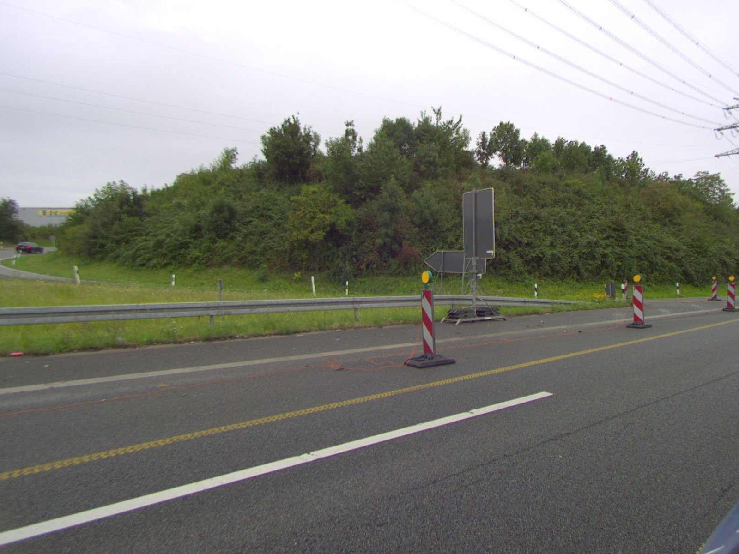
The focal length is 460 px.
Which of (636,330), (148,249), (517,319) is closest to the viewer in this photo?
(636,330)

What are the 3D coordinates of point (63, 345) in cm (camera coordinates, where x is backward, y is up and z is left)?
(-851, -118, 551)

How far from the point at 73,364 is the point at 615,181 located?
206 feet

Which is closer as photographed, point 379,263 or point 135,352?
point 135,352

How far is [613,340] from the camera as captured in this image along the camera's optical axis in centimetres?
1013

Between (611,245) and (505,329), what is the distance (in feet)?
101

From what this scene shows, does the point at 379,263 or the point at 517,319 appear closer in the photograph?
the point at 517,319

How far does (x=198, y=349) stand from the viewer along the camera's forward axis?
8711mm

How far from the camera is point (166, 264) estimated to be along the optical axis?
122 feet

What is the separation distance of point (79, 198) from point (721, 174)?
288 feet

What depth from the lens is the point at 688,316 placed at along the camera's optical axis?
1591 cm

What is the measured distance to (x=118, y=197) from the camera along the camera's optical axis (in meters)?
44.1

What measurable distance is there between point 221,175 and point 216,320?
3861cm

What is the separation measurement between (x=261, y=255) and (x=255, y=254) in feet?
1.91

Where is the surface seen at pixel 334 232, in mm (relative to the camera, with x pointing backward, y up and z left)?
(-35712, 3336, 2705)

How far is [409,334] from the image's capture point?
35.3 feet

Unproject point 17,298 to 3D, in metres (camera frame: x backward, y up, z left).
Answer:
(-13.30, -0.57, 9.87)

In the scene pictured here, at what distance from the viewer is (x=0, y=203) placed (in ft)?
269

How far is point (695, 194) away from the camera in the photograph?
58.8m

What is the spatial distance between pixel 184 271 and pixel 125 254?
7.13 meters

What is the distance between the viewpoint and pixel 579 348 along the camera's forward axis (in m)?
8.91

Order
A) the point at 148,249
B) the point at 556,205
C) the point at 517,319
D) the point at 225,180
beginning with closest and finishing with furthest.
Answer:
the point at 517,319, the point at 148,249, the point at 556,205, the point at 225,180
